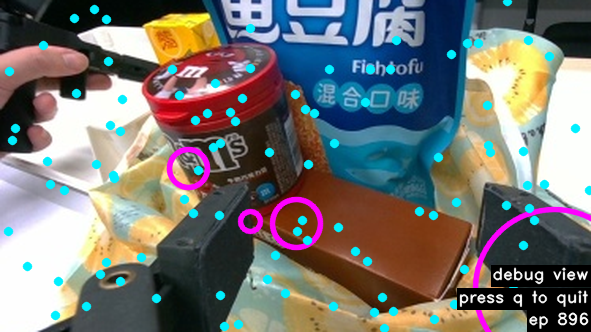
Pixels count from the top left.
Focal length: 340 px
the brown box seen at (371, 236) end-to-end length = 9.5 centimetres.
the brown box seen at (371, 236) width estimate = 5.2 centimetres.
